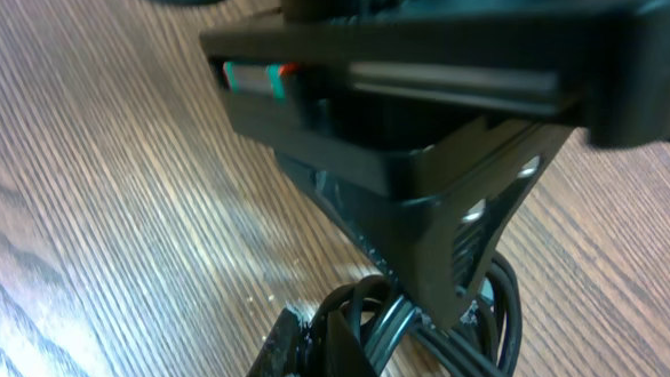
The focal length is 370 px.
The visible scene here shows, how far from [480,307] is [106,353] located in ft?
0.57

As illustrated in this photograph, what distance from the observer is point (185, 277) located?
0.18m

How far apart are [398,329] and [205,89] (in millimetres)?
173

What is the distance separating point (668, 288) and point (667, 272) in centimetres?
1.1

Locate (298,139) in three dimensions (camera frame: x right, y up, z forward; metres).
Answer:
(-0.007, 0.010, 0.076)

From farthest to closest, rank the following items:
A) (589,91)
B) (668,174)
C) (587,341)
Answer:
(668,174), (587,341), (589,91)

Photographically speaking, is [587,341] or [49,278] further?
[587,341]

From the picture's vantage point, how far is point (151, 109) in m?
0.20

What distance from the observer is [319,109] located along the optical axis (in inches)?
2.72

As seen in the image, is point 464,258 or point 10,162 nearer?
point 464,258

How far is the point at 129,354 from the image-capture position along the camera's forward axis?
0.558ft

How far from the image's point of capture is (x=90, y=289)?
174 millimetres

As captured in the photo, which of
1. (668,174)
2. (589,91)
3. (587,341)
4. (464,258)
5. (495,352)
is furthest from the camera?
(668,174)

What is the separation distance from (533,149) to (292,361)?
0.07m

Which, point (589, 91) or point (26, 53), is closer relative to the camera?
point (589, 91)

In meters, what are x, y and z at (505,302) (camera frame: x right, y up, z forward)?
(0.081, -0.054, 0.177)

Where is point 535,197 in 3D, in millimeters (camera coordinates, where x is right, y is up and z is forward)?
(130, -6, 244)

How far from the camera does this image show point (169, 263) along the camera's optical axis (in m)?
0.18

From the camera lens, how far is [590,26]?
0.03 meters

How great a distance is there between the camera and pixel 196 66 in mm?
217

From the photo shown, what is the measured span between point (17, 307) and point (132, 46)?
14.9cm

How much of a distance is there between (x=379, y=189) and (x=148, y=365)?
0.549 feet

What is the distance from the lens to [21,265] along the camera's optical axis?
0.17 meters
